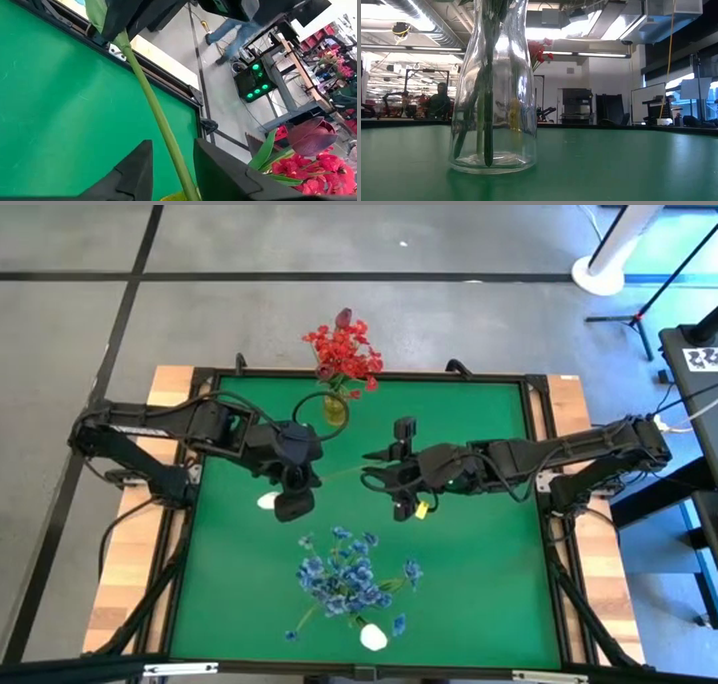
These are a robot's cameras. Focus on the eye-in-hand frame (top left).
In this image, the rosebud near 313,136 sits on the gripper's right.
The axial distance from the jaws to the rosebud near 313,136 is 106 mm.
